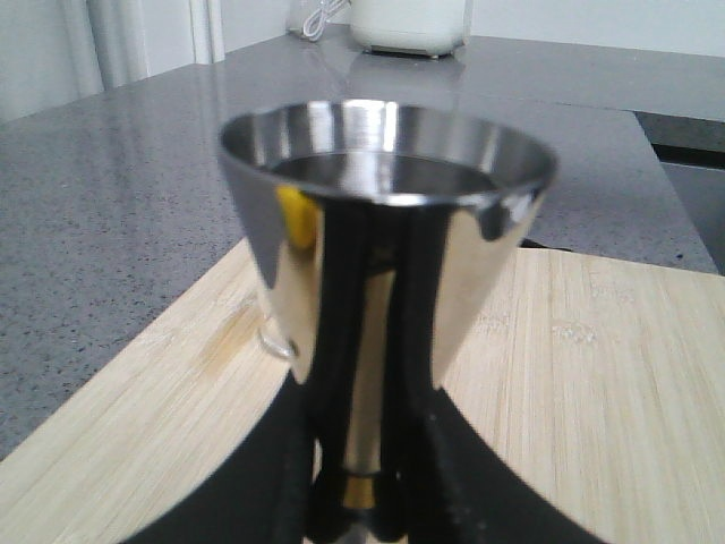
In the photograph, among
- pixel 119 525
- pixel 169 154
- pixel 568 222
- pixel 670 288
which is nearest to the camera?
pixel 119 525

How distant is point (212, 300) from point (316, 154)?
0.627ft

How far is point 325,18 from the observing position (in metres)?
1.09

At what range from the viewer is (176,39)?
0.80m

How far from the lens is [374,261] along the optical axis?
63mm

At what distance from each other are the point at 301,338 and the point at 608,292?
262 mm

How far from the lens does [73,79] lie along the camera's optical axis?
0.64 metres

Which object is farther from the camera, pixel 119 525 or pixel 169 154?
pixel 169 154

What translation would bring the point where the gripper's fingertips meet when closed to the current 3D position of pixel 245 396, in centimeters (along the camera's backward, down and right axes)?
(-10.3, 2.5, -4.6)

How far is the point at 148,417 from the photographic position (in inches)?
8.19

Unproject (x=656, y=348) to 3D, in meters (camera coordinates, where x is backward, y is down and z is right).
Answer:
(-0.258, 0.046, 0.134)

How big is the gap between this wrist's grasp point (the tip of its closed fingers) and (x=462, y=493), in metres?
0.05

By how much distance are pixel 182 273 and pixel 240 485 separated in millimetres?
277

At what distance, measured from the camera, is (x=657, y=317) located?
0.28m

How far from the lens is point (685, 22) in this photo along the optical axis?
1.15m

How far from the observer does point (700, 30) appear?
1147mm

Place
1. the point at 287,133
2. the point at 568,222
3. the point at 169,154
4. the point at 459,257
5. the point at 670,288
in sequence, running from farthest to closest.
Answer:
the point at 169,154 → the point at 568,222 → the point at 670,288 → the point at 287,133 → the point at 459,257

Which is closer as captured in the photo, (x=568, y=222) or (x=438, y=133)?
(x=438, y=133)

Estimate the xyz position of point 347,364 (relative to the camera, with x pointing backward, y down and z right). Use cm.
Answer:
(-7.4, 1.5, -0.2)

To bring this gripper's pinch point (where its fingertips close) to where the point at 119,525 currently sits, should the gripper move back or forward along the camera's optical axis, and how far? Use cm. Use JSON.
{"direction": "forward", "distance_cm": 5.4}

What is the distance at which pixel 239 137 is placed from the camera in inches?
3.48

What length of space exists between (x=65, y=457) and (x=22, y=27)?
535mm

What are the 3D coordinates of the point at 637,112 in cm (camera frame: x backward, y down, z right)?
(-72.8, -17.6, 35.4)

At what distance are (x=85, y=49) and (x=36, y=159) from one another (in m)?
0.23

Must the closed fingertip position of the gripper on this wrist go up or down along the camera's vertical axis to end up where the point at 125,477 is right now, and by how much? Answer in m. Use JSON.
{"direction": "down", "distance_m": 0.042}

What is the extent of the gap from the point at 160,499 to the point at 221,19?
848mm
